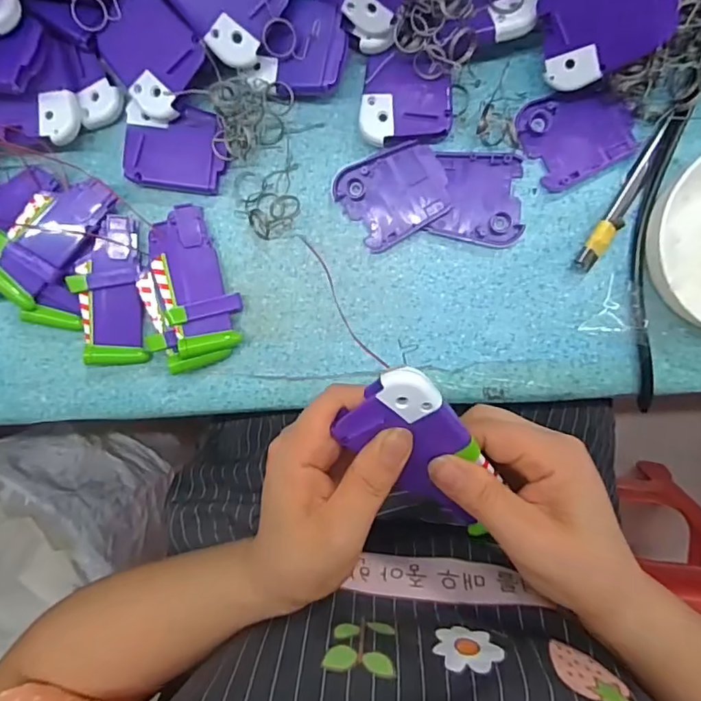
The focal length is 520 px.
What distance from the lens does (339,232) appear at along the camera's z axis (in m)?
0.322

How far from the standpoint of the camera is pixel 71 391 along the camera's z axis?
342 mm

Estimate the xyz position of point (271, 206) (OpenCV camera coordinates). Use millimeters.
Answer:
(-48, -88, 319)

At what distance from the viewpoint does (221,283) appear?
32.1 cm

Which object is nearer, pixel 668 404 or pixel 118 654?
pixel 118 654

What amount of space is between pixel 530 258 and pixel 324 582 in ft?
0.706

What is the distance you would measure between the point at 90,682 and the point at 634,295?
392 mm

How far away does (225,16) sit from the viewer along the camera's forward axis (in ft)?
0.913

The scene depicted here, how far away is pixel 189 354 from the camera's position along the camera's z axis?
0.313m

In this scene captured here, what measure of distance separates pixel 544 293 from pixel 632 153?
93 millimetres

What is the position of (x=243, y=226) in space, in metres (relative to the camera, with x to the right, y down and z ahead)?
(-0.067, -0.077, 0.325)

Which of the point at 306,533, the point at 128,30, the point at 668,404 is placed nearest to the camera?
the point at 306,533

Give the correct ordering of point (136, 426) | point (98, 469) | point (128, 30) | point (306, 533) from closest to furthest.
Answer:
point (306, 533) < point (128, 30) < point (98, 469) < point (136, 426)

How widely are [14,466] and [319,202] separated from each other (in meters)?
0.623

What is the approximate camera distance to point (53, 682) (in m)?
0.307

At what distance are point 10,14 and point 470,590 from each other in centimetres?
41.6

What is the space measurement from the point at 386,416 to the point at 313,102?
0.652 feet

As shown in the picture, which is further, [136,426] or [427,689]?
[136,426]

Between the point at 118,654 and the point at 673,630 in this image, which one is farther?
the point at 118,654

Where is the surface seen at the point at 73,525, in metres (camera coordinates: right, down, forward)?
(-0.356, 0.224, 0.668)

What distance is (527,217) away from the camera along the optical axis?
1.020 feet

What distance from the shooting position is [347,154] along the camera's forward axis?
0.317 meters

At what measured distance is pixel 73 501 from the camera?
2.237ft
